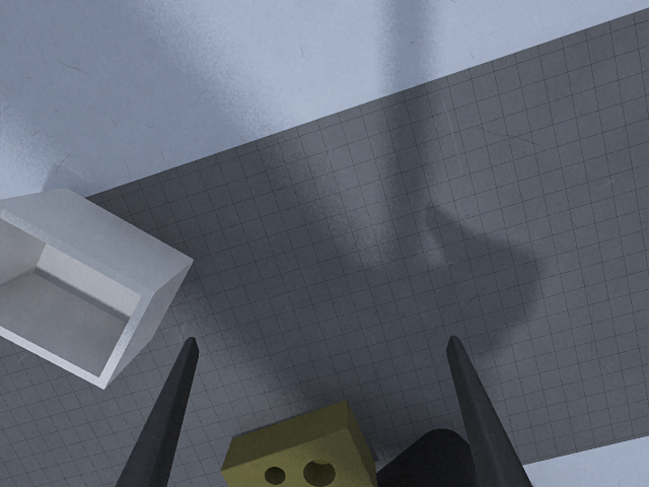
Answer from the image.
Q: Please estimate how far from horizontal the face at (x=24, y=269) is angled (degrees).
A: 90
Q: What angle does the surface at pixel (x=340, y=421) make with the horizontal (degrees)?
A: 90
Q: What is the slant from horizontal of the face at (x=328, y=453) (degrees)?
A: 0
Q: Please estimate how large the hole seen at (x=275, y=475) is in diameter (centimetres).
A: 1.1
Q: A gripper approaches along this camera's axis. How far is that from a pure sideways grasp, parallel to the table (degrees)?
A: 76
